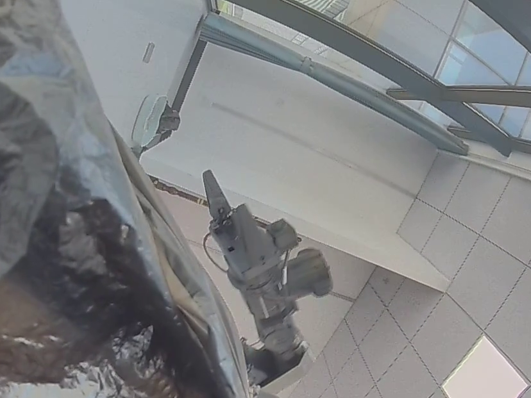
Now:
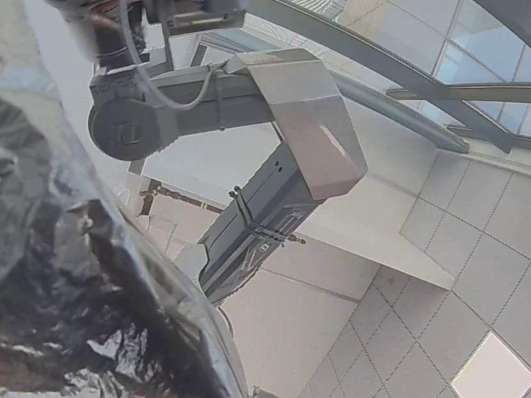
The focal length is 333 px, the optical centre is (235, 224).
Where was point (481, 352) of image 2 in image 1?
[474, 355]
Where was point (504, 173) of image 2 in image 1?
[503, 176]
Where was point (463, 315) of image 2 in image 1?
[457, 317]
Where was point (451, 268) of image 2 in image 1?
[446, 270]
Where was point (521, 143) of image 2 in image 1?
[521, 147]
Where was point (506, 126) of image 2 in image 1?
[507, 130]
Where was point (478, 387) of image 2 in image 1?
[469, 391]
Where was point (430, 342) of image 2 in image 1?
[423, 344]
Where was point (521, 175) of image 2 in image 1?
[520, 179]
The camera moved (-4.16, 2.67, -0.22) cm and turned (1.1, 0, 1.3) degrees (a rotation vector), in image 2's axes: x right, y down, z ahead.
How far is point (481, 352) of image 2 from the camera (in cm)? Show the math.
In image 1: (474, 355)
Lens distortion: too large to triangulate
Estimated depth ≈ 238.8 cm
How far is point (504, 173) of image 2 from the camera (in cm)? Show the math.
In image 1: (503, 176)
Lens distortion: too large to triangulate
Estimated depth ≈ 274.2 cm
